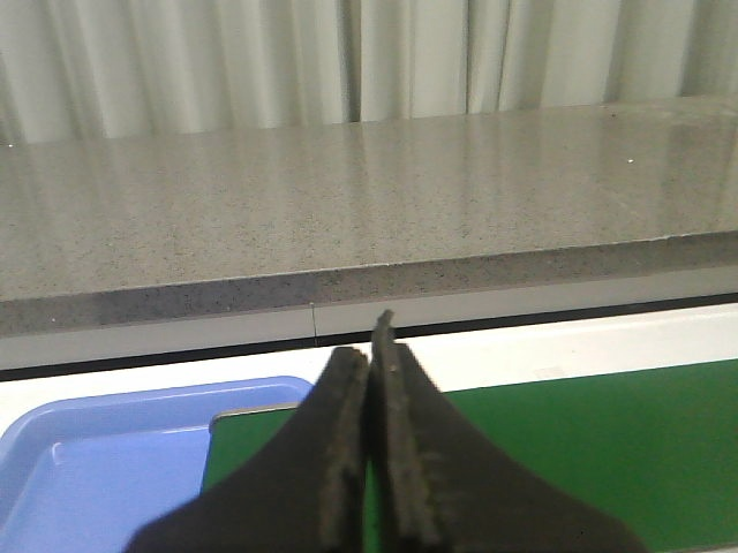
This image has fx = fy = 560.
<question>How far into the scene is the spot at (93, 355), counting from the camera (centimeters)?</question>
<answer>60.2 centimeters</answer>
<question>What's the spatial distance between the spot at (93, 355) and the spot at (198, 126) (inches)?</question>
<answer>26.1 inches</answer>
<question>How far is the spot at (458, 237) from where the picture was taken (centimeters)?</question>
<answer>63.4 centimeters</answer>
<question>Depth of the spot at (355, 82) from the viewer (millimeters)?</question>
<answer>1160 millimeters</answer>
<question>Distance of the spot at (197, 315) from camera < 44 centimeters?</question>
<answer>no</answer>
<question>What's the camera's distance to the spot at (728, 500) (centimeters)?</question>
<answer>33.6 centimeters</answer>
